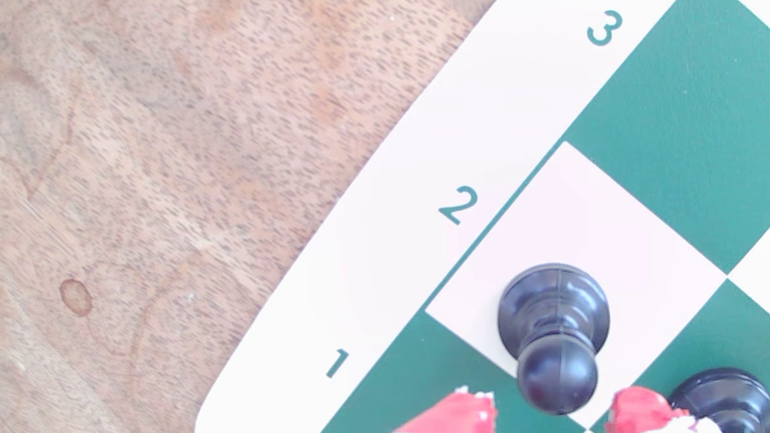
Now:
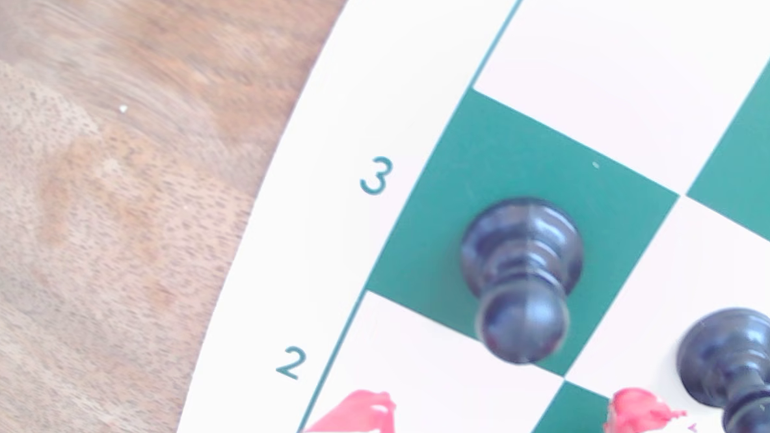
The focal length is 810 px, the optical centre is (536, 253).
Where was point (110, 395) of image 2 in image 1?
[216, 215]
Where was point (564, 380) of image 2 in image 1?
[726, 277]
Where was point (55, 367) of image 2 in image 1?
[158, 173]
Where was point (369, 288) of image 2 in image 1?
[566, 138]
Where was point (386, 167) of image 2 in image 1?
[616, 21]
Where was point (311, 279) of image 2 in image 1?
[508, 117]
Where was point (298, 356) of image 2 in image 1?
[469, 198]
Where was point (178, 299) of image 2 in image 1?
[348, 114]
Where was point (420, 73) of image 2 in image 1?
out of view
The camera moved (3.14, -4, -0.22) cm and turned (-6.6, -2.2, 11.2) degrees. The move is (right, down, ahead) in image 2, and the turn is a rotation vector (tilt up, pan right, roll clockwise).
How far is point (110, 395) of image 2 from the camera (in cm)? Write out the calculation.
In image 1: (216, 215)
Lens distortion: too large to triangulate
Depth ~ 13.7 cm
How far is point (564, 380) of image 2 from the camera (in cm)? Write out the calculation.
In image 1: (726, 277)
Lens distortion: small
Without the rotation = (726, 277) rotated by (6.6, 2.2, -11.2) degrees = (752, 143)
Shift in y = 143 - 380 = -237 px
Pixels from centre = 143 - 253 = -110 px
Depth = (focal length * move down - pixels from centre * move ahead) / shift = (810 * (-4) - (-110) * (-0.22)) / (-237) = (-3240 - 24.2) / (-237) = -3264.2 / (-237) = 13.8 cm
